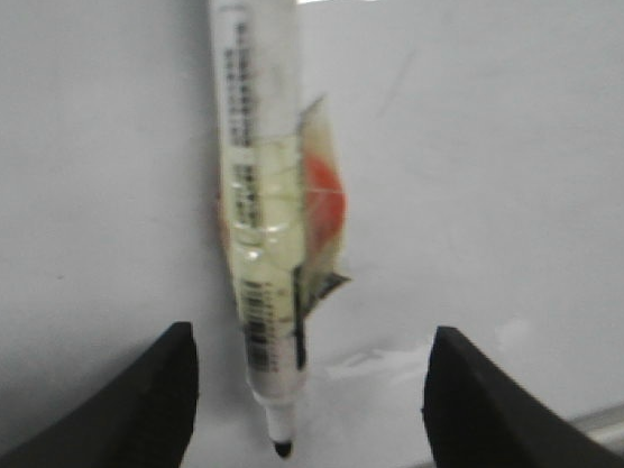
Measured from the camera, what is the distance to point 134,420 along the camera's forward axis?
7.8 cm

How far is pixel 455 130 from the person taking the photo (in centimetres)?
13.5

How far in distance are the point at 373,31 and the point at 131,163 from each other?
61 millimetres

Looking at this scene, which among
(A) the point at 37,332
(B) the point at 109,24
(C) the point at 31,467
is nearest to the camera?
(C) the point at 31,467

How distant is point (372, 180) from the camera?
0.445 ft

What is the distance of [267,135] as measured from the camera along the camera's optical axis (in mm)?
106

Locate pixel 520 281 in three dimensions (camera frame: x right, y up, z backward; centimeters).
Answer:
(6.0, -1.3, -16.0)

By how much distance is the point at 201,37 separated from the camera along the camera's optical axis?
0.114m

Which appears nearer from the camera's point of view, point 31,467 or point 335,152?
point 31,467

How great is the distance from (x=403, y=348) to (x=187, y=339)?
7.8cm

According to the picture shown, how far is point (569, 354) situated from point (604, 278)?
28 mm

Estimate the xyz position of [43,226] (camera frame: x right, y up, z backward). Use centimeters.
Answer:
(-6.0, 0.2, -12.6)

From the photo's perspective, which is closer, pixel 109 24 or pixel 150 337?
pixel 109 24

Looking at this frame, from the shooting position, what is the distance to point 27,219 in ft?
0.408

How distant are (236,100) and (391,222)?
5.6 centimetres

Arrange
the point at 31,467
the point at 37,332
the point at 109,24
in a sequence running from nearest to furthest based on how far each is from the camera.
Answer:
the point at 31,467
the point at 109,24
the point at 37,332

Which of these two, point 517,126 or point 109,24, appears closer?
point 109,24

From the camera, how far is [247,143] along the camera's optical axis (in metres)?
0.107

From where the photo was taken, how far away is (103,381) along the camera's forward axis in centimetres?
14.6

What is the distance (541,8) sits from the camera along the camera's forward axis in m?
0.126

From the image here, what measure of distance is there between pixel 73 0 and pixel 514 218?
118 millimetres

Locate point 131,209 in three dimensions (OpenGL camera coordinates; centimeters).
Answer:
(-4.1, 0.6, -12.8)
